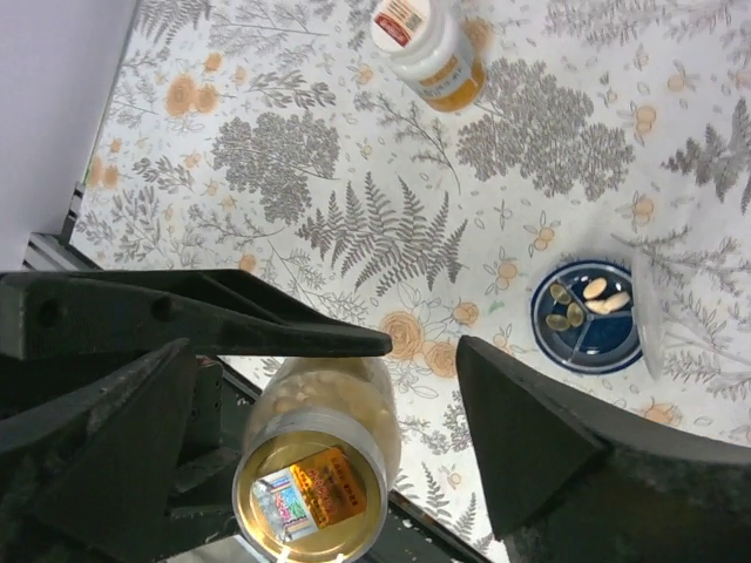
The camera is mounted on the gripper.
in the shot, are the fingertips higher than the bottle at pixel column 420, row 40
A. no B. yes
A
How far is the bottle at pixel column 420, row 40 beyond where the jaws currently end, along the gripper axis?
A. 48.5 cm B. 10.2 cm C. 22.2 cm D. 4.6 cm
C
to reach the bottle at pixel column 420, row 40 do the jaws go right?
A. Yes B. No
A
